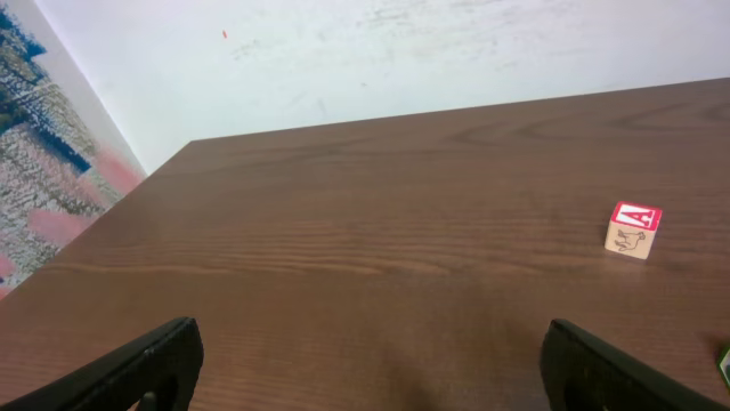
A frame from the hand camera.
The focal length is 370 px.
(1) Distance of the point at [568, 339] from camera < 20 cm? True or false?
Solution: true
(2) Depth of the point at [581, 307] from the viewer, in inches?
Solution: Estimated at 10.5 in.
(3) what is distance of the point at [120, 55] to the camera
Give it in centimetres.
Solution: The camera is 70.4 cm from the point at [120, 55].
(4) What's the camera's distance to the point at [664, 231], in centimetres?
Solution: Roughly 30.7 cm.
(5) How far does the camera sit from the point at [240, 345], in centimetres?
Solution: 30.5 cm from the camera.
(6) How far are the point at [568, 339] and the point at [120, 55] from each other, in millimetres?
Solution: It comes to 871 mm.
